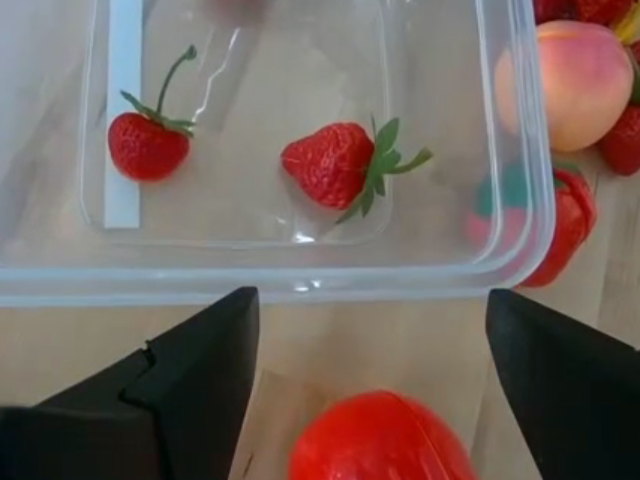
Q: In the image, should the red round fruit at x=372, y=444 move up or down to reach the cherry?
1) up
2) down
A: 1)
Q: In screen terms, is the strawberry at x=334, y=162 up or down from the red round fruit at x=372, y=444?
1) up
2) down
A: 1)
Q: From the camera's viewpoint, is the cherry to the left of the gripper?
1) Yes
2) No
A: 1)
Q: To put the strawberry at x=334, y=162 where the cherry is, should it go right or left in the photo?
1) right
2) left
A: 2)
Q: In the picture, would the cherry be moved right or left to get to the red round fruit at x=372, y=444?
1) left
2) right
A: 2)
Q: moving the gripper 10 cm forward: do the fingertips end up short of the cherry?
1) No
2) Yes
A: 1)
